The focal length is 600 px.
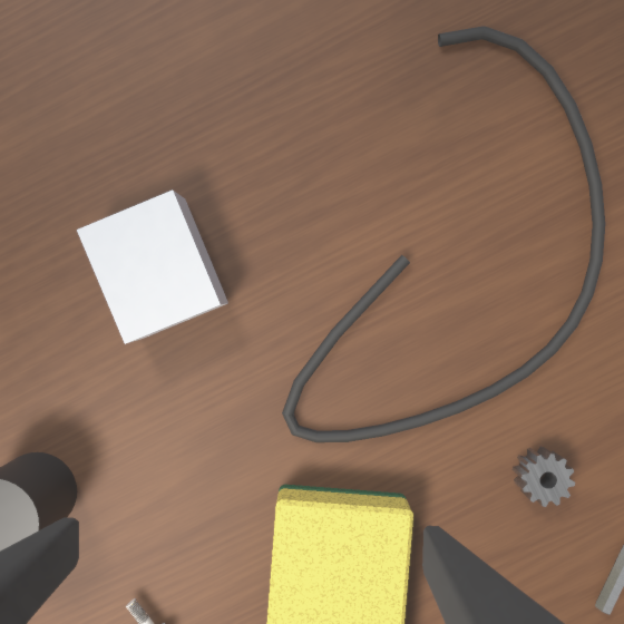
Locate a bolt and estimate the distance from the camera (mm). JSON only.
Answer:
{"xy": [138, 613], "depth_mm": 309}

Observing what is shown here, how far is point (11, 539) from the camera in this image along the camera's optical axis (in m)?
0.272

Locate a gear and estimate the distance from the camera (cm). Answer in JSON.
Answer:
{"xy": [551, 480], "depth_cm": 30.7}

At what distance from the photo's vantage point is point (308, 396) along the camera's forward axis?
12.35 inches

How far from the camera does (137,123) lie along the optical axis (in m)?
0.309

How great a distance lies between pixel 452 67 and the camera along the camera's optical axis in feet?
1.008

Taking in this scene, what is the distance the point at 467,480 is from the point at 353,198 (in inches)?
6.25

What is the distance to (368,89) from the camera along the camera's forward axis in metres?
0.308

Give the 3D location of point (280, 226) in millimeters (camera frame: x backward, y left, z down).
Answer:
(-310, 16, -44)

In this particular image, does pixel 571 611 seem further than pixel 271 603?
Yes

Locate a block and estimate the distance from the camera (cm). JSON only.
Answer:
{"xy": [153, 266], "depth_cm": 28.4}

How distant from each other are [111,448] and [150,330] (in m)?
0.075

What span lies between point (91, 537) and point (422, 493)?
0.577 ft

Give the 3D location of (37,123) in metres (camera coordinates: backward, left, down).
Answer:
(-0.309, 0.141, -0.097)

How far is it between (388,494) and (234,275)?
0.138m

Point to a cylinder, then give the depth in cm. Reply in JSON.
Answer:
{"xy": [33, 495], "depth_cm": 27.5}

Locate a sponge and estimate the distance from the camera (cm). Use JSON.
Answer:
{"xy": [340, 556], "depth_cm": 29.0}

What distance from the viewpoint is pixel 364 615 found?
11.46 inches

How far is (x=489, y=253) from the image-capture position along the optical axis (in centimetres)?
31.1

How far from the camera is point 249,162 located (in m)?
0.309

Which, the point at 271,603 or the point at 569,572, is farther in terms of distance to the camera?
the point at 569,572
